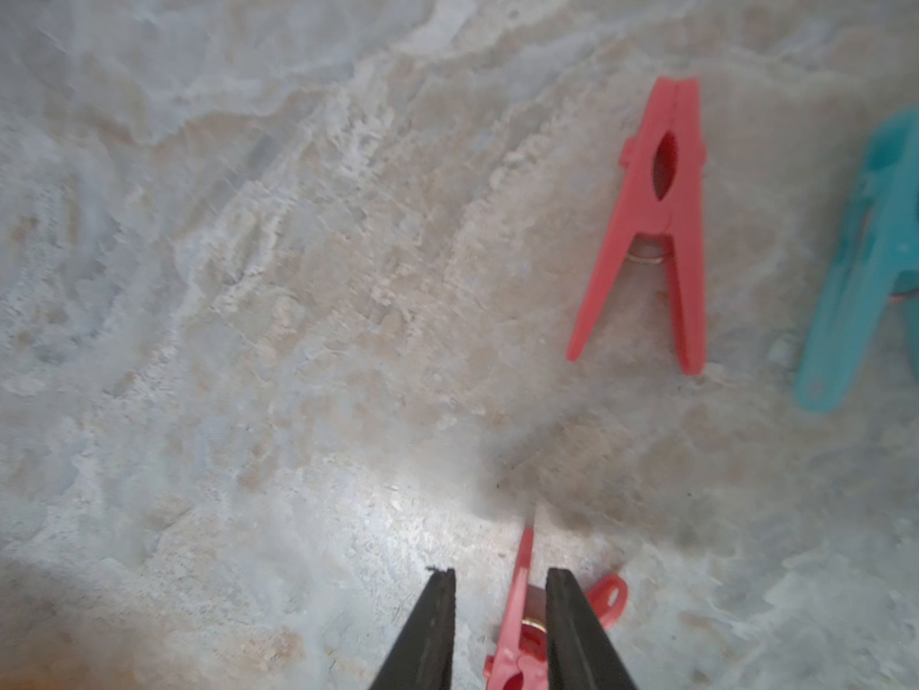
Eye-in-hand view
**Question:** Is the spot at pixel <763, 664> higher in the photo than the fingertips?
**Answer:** No.

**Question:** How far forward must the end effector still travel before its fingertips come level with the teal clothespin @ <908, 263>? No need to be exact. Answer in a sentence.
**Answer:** It's 1 centimetre.

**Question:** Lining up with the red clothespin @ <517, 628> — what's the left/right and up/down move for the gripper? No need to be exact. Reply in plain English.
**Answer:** 0 centimetres to the right and 2 centimetres down to line up with the red clothespin @ <517, 628>.

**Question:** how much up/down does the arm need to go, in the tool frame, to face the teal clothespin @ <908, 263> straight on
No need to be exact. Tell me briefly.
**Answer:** A correction of 7 centimetres up.

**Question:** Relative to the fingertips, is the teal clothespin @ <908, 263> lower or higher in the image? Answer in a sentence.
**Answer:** The teal clothespin @ <908, 263> is higher in the image.

